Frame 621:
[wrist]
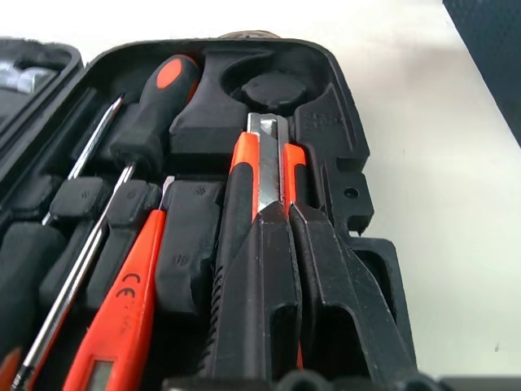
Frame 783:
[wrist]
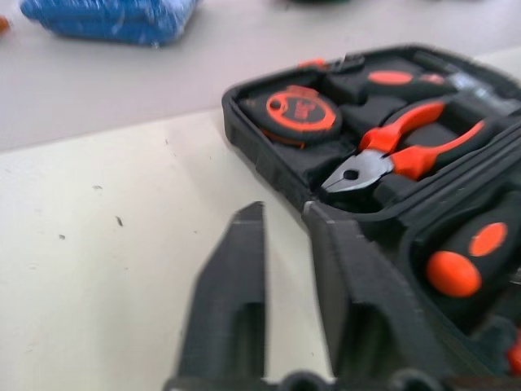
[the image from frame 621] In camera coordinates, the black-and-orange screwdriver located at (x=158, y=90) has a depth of 157 millimeters.
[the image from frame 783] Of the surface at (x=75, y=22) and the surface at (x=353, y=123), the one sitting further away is the surface at (x=75, y=22).
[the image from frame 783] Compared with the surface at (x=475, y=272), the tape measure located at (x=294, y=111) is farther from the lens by 67 millimeters.
